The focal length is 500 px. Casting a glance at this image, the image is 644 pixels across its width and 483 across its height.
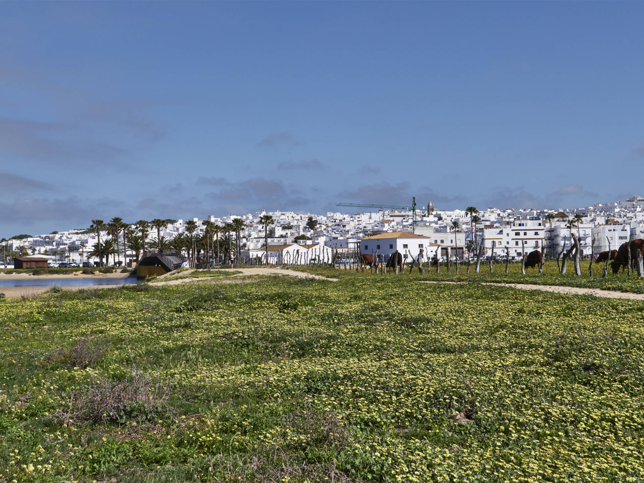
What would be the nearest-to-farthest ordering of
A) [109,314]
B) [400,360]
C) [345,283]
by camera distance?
[400,360]
[109,314]
[345,283]

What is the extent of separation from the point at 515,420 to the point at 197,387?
627 centimetres

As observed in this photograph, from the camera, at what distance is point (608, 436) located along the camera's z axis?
25.5ft

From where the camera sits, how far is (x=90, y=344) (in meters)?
14.3

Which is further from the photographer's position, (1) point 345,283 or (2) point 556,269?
(2) point 556,269

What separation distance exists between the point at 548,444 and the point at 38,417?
8468 mm

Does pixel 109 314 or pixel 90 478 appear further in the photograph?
pixel 109 314

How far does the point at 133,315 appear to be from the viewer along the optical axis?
21844 mm

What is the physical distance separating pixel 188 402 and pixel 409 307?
14301 millimetres

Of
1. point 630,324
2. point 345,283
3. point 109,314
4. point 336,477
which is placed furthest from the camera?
point 345,283

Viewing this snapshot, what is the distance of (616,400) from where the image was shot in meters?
9.34

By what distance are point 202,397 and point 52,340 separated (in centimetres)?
905

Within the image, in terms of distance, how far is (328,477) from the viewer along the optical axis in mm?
6441

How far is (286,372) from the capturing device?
38.1 ft

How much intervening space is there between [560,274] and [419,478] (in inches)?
1334

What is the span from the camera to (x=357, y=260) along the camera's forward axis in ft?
243

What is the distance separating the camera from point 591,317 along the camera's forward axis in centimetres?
1784

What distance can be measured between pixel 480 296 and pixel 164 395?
19.5m

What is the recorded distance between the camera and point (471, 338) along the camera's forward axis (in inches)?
598

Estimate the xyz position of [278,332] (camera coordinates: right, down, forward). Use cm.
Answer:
(-145, 307, 1669)

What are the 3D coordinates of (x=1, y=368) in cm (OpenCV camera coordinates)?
(-787, 312, 1221)

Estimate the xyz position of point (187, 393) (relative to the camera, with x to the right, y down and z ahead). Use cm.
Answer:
(-273, 309, 1012)

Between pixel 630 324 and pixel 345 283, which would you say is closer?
pixel 630 324
